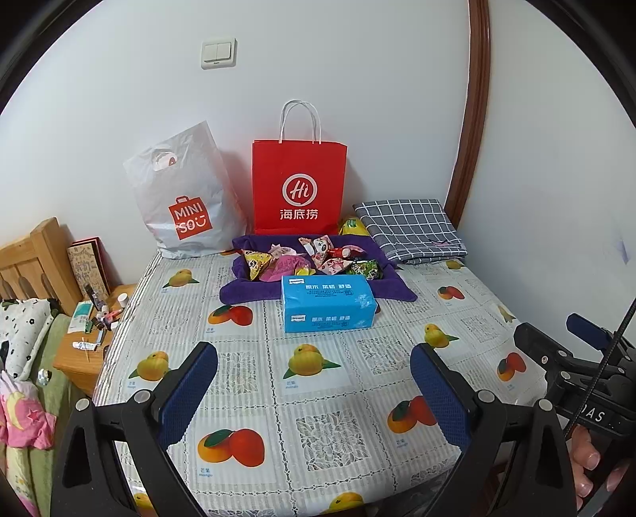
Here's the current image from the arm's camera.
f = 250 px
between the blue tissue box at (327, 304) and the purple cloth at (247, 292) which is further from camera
the purple cloth
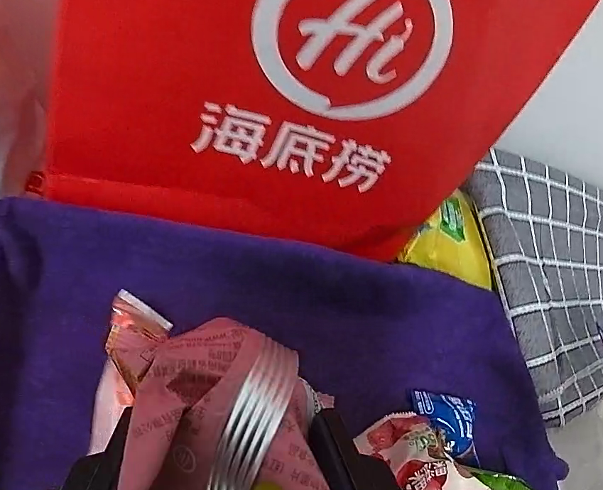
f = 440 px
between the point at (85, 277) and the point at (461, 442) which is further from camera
the point at (461, 442)
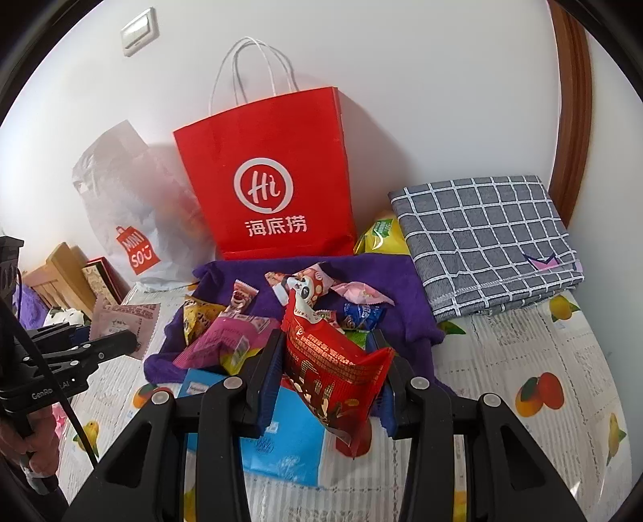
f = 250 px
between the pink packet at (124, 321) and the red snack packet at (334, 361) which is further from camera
the pink packet
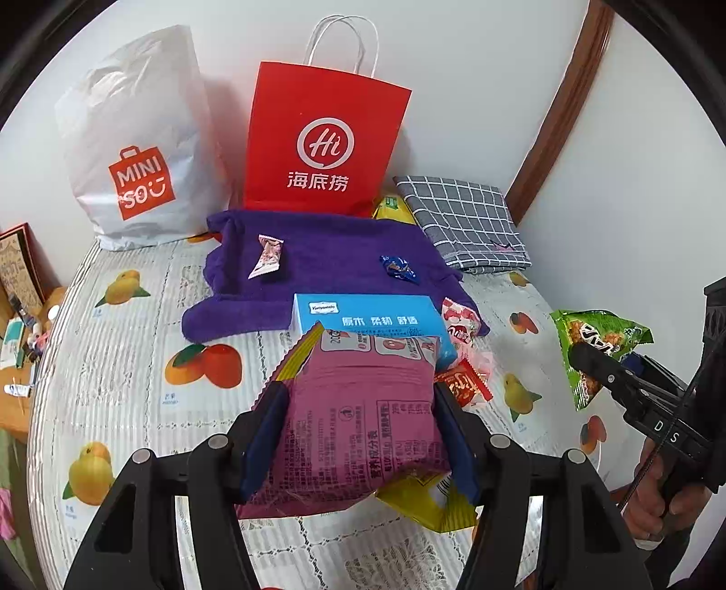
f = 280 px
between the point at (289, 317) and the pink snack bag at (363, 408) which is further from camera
the point at (289, 317)
